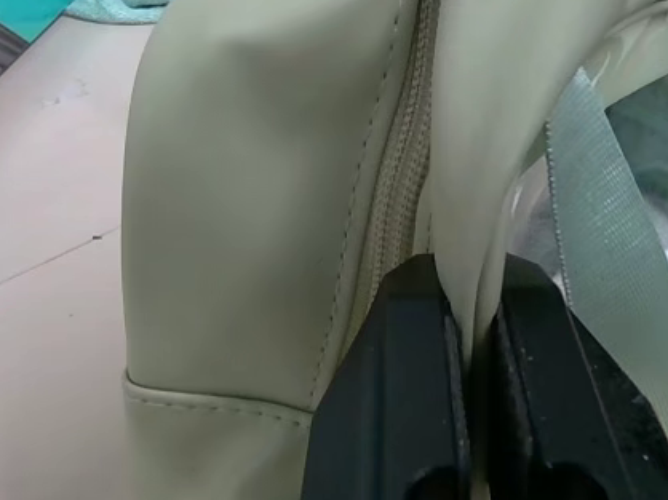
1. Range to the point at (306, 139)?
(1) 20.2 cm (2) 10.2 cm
(2)
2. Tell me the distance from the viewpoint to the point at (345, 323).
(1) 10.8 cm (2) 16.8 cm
(1)
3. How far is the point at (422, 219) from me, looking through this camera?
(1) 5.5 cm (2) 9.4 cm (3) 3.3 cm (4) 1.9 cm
(2)
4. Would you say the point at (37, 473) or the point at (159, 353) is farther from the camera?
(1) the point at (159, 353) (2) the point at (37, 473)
(2)
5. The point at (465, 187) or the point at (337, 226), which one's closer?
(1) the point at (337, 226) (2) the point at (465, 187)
(2)
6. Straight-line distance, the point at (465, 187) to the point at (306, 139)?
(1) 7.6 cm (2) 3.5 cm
(2)
